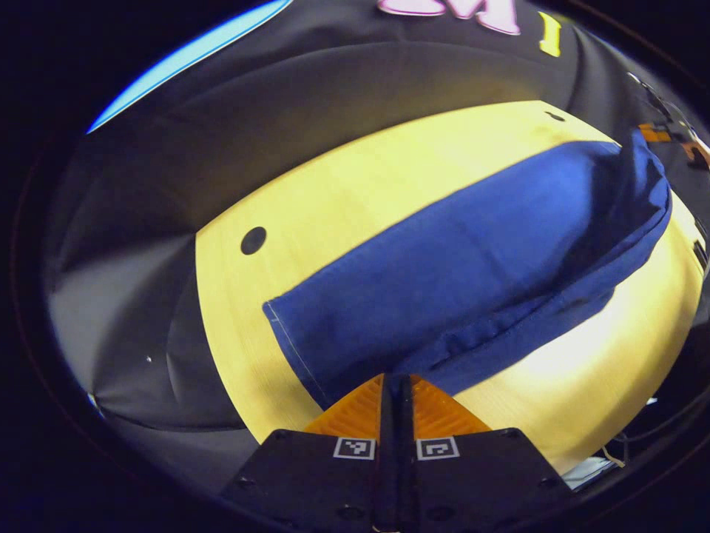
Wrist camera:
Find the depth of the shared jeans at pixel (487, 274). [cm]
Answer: 24.1cm.
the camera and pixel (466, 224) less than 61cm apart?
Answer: Yes.
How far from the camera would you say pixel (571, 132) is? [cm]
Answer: 33.6cm.
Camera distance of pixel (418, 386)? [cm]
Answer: 11.7cm.
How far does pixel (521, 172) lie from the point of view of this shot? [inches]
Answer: 11.4in.
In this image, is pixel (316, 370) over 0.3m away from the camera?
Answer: No.
